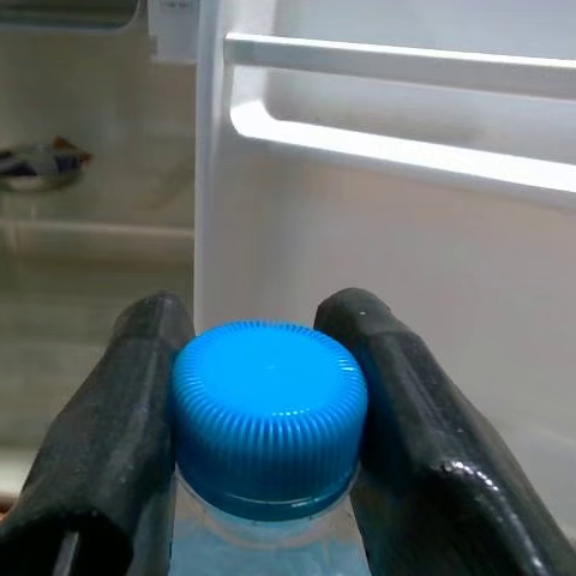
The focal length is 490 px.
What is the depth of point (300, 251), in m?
0.357
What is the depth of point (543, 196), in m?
0.219
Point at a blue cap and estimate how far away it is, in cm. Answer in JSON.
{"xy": [269, 395], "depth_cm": 6.7}
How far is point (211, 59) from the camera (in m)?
0.263
